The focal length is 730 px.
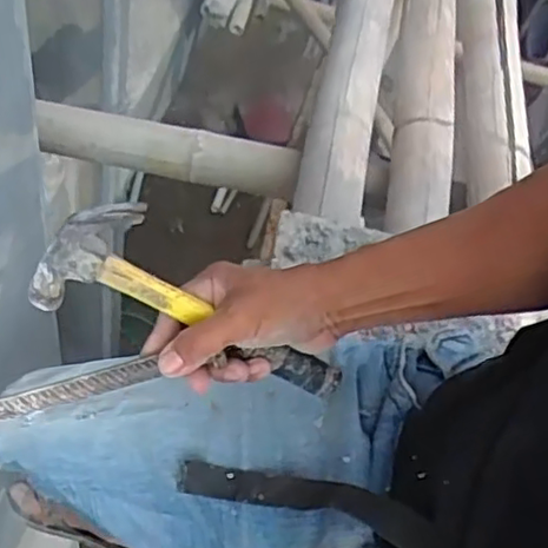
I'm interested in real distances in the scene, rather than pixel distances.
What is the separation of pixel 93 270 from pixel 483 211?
9.76 inches

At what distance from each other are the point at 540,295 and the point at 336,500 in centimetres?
17.7

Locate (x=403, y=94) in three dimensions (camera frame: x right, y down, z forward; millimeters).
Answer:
(151, -214, 994)

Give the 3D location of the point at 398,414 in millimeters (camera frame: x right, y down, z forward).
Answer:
(85, 100, 527)

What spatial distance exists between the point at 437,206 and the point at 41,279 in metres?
0.516

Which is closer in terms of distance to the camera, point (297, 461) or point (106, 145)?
point (297, 461)

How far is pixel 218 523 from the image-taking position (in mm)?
524

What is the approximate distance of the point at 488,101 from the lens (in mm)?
1026

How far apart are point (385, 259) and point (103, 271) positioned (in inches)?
7.24

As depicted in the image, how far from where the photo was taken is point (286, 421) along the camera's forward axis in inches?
21.40

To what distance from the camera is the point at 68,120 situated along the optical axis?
0.951 meters

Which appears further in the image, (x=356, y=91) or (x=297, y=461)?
(x=356, y=91)

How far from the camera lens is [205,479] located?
0.526 meters

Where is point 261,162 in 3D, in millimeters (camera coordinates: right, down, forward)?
(-22, -142, 1002)

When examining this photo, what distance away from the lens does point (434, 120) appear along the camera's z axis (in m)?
0.963

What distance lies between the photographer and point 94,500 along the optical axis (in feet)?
1.905

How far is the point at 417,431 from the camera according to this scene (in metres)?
0.532

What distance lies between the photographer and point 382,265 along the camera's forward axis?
496mm

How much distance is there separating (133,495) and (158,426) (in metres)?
0.066

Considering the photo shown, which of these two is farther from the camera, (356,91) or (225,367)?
(356,91)

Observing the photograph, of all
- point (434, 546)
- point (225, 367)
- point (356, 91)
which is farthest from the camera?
point (356, 91)

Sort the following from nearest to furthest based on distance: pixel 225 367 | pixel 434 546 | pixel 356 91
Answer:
pixel 434 546 → pixel 225 367 → pixel 356 91

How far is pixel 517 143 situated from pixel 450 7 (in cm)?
26.4
